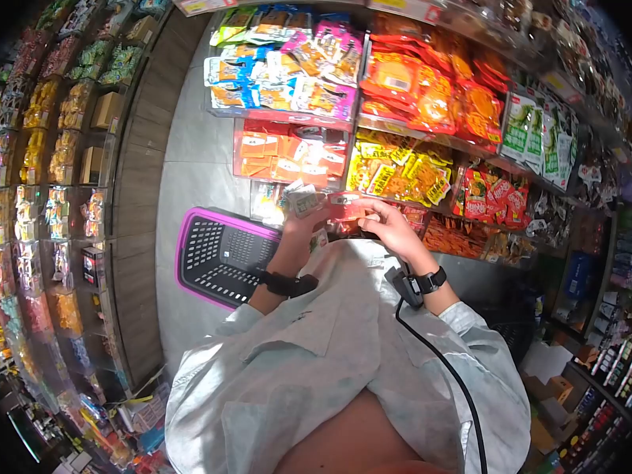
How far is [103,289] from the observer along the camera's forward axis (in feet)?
3.105

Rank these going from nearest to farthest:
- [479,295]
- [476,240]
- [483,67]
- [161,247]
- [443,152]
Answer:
1. [483,67]
2. [443,152]
3. [476,240]
4. [479,295]
5. [161,247]

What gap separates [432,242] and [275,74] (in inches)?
28.68

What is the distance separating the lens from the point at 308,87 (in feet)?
1.176

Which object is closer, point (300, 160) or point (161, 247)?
point (300, 160)

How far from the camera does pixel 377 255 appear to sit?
53.6 cm

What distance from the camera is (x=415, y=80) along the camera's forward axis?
1.049 feet

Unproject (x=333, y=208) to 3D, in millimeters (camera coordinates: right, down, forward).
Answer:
(36, -56, 484)

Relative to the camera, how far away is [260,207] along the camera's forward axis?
82.9 centimetres

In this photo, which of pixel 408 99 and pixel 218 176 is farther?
pixel 218 176

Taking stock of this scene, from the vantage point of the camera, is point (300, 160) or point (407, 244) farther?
point (300, 160)

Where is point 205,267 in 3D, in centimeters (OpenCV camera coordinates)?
(-62.9, 16.9, 127.2)

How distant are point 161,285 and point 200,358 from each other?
1672mm

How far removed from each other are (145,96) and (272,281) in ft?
5.002

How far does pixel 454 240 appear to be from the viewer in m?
0.787

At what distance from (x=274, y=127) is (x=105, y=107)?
3.682ft

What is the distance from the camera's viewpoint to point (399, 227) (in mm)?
413

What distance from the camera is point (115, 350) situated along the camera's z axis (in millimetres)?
1036

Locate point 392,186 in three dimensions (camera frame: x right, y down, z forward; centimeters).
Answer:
(19.4, -12.9, 58.6)

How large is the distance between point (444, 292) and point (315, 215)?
0.932 feet

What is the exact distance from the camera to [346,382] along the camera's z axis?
196 mm

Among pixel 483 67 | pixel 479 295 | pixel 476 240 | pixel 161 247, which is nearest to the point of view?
pixel 483 67

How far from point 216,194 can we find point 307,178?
1.051 m
